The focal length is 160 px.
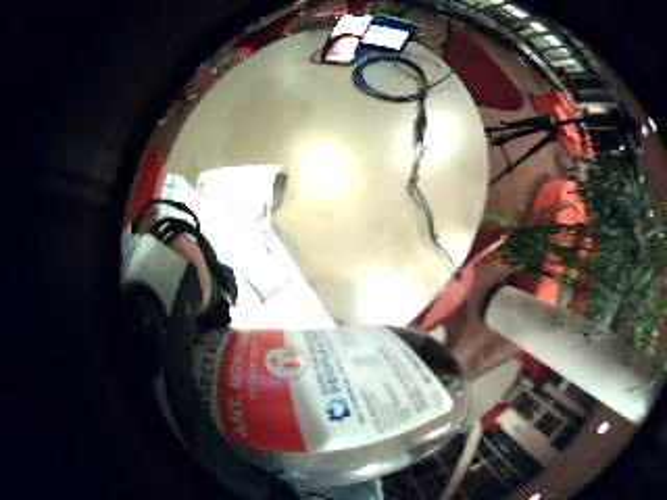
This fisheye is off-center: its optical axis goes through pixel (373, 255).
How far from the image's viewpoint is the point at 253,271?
0.775 ft

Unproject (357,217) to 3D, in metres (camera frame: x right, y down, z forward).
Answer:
(-0.028, -0.068, 0.277)

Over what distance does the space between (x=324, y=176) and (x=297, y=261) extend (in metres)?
0.161

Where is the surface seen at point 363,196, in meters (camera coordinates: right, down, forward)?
(-0.017, -0.105, 0.271)

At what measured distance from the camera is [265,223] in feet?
0.758

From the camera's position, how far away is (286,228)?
0.843 feet

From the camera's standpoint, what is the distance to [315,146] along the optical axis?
0.774 ft

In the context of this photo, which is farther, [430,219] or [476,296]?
[476,296]

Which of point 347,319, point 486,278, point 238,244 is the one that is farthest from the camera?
point 486,278

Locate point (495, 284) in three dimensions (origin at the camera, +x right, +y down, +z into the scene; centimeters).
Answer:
(123.6, 29.3, 132.4)

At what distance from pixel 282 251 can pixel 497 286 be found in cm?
181.4

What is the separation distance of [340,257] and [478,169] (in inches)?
14.62

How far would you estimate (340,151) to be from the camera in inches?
9.66

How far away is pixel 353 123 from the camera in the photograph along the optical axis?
9.29 inches

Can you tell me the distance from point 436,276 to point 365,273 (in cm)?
15.6

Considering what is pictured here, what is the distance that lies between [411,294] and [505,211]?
1424 mm

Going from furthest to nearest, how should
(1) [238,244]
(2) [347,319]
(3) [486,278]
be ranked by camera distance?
1. (3) [486,278]
2. (2) [347,319]
3. (1) [238,244]

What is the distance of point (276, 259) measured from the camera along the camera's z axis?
0.248 meters

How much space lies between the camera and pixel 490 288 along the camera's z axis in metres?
1.337

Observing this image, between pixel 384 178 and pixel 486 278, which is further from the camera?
pixel 486 278

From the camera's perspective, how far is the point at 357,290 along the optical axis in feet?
1.001

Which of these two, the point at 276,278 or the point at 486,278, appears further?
the point at 486,278

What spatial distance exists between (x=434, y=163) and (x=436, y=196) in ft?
0.232
